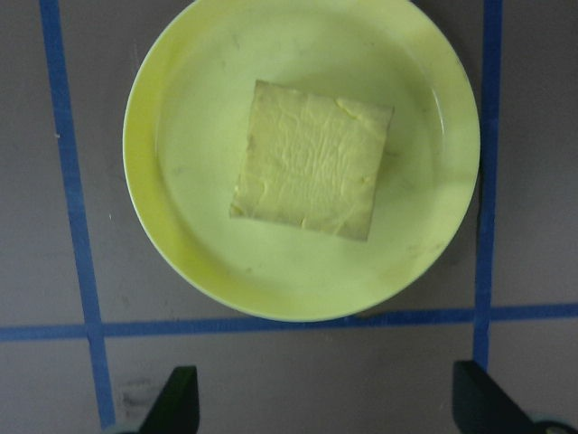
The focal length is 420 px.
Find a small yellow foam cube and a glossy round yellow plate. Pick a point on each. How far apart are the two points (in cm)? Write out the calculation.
Small yellow foam cube: at (311, 161), depth ≈ 17.5 cm
Glossy round yellow plate: at (181, 263), depth ≈ 22.7 cm
Gap across the image ≈ 8.4 cm
Depth gap = 22.7 − 17.5 = 5.2 cm
Total distance = √(gap across the image² + depth gap²) = √(8.4² + 5.2²) = 9.9 cm
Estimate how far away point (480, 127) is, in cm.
23.0
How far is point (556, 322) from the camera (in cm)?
25.4
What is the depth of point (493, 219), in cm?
24.1
